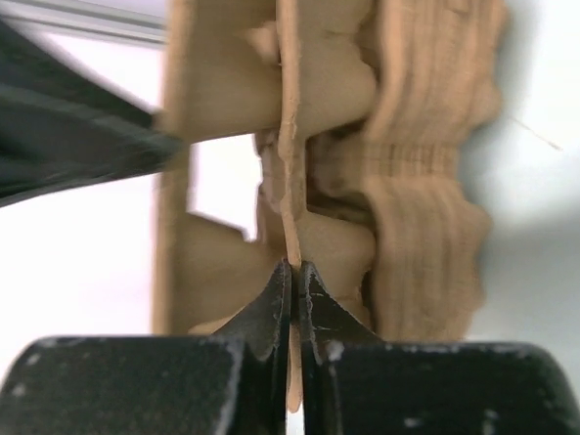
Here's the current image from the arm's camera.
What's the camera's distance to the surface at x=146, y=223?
47.7 cm
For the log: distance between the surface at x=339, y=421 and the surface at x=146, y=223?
48.2 cm
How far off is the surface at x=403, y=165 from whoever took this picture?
17.0 cm
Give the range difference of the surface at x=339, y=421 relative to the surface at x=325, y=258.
-12.0 cm
